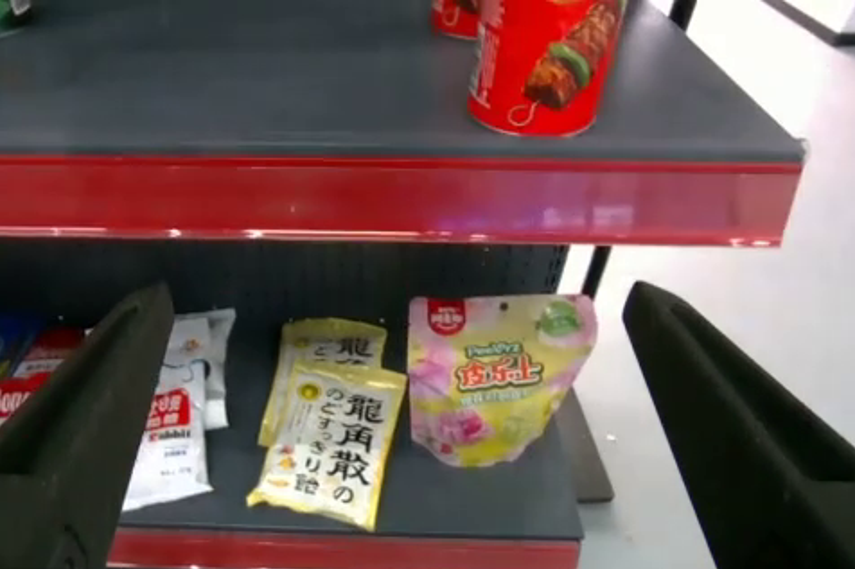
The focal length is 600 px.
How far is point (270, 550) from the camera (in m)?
0.608
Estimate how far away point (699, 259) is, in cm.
170.5
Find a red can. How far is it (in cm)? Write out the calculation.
Pixel: (545, 47)
Edge pixels: (476, 67), (609, 67)
Size in pixels = 609 − 476 = 133 px
True size ≈ 6.0 cm
Distance = focal length × true size / size in pixels = 600 × 6.0 / 133 = 27.1 cm
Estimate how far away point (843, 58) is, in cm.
248.6
